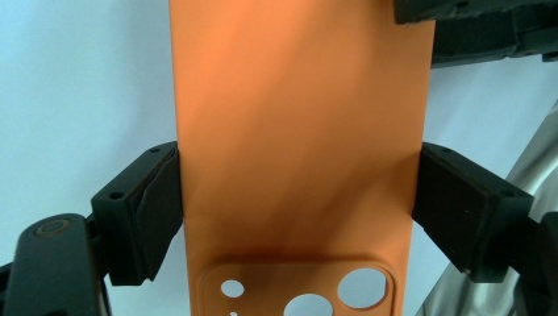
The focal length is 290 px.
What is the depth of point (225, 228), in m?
0.084
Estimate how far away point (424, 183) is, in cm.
8.1
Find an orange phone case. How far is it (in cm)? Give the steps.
Location: (300, 73)
Edge pixels: (180, 158), (417, 158)
Size in pixels = 417 - 180 = 237 px
Actual size ≈ 6.7 cm
Distance from the camera = focal length * actual size / size in pixels = 290 * 6.7 / 237 = 8.2 cm
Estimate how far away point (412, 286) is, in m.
0.195
